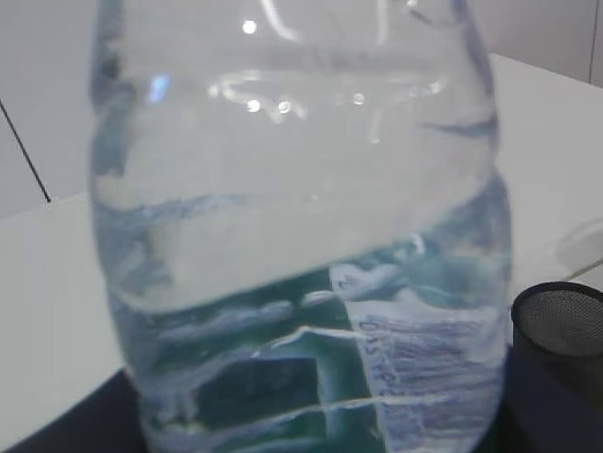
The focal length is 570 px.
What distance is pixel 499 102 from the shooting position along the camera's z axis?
3.263ft

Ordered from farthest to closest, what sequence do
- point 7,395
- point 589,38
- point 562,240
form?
point 589,38 → point 562,240 → point 7,395

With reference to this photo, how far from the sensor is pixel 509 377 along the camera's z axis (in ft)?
0.286

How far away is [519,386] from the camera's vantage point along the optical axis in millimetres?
84

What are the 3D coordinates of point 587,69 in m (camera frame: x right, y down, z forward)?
(0.677, -0.371, 1.314)

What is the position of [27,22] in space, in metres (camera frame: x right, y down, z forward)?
(-0.383, -0.286, 0.794)

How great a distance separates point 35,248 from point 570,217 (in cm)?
74.1

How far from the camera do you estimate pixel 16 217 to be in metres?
0.928

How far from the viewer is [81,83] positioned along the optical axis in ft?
2.838

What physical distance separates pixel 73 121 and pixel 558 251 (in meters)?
0.720

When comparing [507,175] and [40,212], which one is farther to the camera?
[40,212]

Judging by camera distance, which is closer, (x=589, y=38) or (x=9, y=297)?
(x=9, y=297)

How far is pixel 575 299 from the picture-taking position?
473 mm

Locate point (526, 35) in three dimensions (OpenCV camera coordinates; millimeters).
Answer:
(480, -408, 1181)

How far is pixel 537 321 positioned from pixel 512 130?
506 mm

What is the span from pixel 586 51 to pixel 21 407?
1302 millimetres

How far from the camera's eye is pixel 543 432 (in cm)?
7.3

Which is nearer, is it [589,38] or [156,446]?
[156,446]

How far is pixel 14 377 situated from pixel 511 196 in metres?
0.643

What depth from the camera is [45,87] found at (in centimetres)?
84.7

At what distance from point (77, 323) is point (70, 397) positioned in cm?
11.3

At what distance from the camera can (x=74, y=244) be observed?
840 mm

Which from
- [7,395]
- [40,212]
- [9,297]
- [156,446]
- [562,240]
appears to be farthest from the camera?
[40,212]
